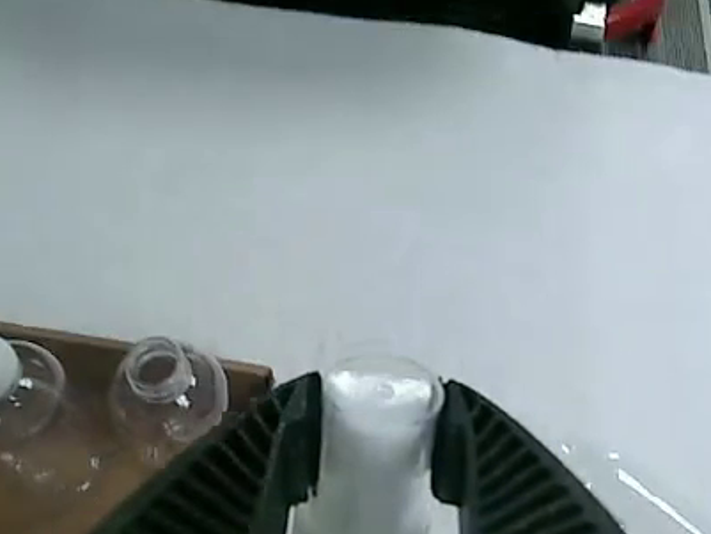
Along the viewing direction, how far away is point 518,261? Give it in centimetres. The camera's distance to point 518,261 comes out to 42.1 centimetres.
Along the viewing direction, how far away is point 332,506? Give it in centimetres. The camera's distance to point 332,506 comes out to 14.8 centimetres.
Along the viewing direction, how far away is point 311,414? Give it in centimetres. The camera's distance to point 311,414 comes out to 13.4 centimetres.
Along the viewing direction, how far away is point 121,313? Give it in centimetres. The camera's distance to point 121,313 comes out to 39.8 centimetres.
